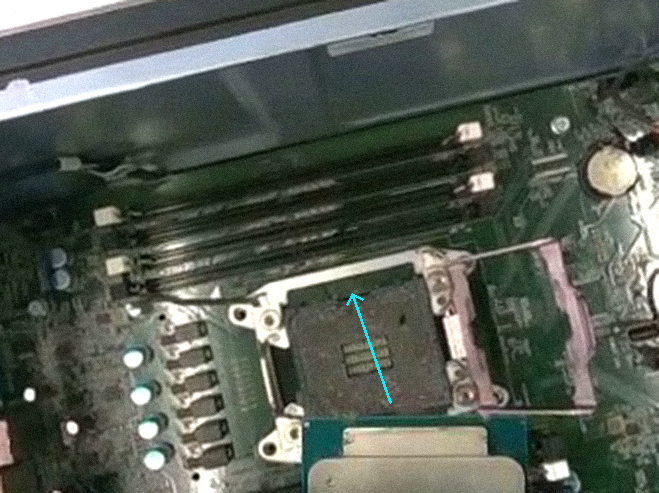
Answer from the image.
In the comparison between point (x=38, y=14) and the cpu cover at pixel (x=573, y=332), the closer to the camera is the cpu cover at pixel (x=573, y=332).
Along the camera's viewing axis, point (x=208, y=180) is 33 centimeters out.
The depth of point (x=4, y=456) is 30 centimeters.
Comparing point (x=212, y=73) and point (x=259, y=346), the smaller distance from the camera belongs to point (x=212, y=73).
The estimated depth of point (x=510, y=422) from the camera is 16 centimeters.
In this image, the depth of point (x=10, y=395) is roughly 33 centimeters.
